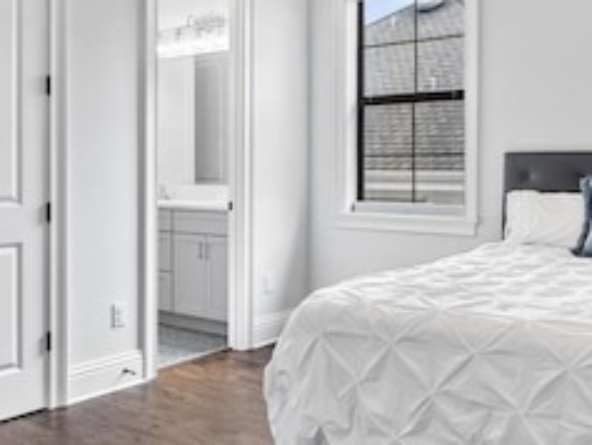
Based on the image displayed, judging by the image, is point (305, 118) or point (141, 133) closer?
point (141, 133)

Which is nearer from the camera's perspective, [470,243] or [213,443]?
[213,443]

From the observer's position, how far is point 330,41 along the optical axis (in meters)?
4.99

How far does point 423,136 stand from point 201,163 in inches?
75.8

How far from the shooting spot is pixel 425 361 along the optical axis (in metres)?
2.34

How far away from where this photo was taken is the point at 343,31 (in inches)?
195

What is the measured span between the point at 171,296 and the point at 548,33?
2987 mm

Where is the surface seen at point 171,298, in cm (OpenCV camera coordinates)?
(-85, 51, 535)

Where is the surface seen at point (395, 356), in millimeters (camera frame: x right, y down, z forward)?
(312, 407, 2408)

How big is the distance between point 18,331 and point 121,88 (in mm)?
1275

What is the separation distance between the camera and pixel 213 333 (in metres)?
5.29

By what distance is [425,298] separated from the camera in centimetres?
252

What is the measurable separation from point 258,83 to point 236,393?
1.90 meters

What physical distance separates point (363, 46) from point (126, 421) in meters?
2.83

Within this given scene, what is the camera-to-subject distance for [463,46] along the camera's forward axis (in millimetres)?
4566

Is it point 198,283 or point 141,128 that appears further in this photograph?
point 198,283

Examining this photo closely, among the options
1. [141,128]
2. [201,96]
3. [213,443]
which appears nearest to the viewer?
[213,443]

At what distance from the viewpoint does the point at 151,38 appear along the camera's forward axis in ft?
13.1

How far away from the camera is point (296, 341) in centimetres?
265

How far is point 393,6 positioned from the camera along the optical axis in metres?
4.89

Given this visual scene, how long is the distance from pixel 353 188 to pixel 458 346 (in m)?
2.85

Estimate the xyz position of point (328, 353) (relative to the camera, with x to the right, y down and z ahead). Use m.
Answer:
(0.11, 0.43, 2.57)

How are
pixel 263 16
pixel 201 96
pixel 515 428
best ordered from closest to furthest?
pixel 515 428, pixel 263 16, pixel 201 96
